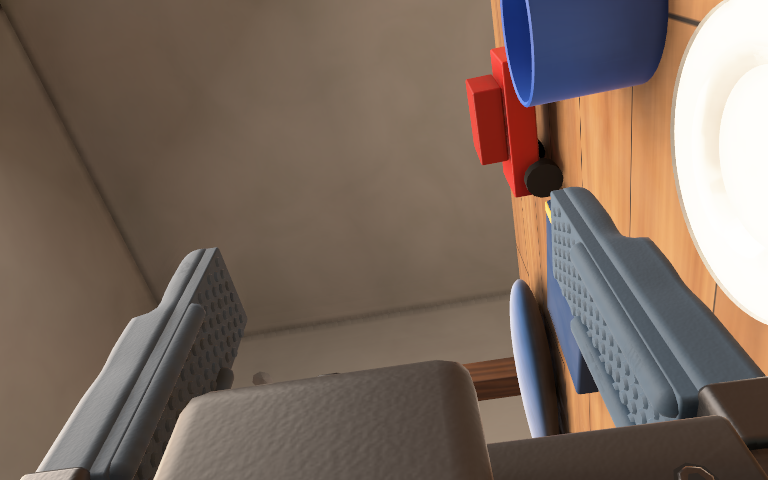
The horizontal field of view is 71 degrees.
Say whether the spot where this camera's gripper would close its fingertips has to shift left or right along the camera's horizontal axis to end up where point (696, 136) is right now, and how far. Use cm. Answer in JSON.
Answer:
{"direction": "right", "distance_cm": 12.3}

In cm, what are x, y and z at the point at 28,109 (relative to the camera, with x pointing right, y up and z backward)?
(-139.2, 51.1, -209.2)

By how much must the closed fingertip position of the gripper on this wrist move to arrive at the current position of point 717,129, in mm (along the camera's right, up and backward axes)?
(127, 48, -47)

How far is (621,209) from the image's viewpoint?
0.35m

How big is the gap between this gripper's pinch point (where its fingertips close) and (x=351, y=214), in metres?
2.32

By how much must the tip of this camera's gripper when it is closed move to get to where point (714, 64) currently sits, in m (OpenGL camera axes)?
(0.116, 0.068, -0.031)

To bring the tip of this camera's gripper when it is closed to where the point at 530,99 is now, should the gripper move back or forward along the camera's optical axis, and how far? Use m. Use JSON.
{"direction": "forward", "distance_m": 0.116}

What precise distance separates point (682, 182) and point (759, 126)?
0.165 ft

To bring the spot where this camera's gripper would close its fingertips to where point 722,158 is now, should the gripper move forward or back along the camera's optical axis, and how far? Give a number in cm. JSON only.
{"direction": "forward", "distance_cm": 4.9}

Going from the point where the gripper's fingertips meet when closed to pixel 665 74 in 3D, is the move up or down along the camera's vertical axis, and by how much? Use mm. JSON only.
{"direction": "up", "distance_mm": 84}

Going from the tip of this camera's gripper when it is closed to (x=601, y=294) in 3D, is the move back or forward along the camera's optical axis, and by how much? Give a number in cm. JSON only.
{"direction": "back", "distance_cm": 5.0}

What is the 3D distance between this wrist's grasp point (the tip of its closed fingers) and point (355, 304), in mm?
2594

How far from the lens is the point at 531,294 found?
2.352ft

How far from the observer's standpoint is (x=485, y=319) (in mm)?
2551

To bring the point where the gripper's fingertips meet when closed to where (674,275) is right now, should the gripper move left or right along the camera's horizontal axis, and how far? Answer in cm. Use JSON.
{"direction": "right", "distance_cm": 5.7}

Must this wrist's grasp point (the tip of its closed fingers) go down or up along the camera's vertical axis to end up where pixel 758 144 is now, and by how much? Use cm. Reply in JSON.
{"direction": "up", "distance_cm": 3.8}

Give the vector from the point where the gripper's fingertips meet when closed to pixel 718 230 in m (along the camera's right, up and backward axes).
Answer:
(0.129, 0.009, -0.050)

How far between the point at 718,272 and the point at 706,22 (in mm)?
94

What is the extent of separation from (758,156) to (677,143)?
0.148 feet

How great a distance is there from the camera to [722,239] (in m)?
0.21
